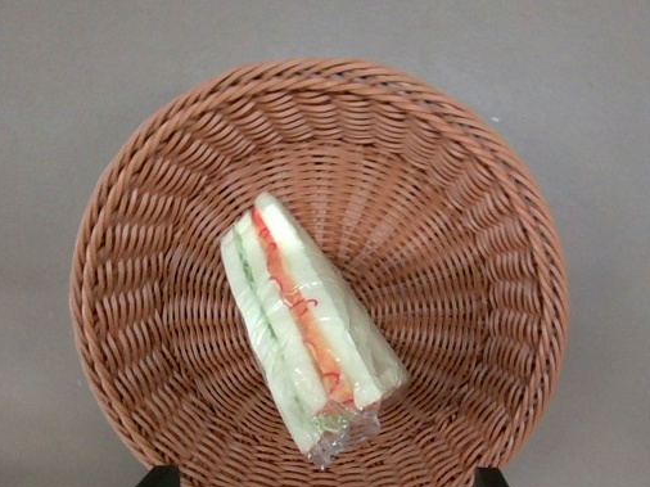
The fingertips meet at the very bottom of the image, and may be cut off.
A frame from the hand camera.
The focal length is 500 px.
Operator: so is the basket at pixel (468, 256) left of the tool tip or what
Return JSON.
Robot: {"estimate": false}
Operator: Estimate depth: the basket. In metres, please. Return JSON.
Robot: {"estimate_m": 0.32}
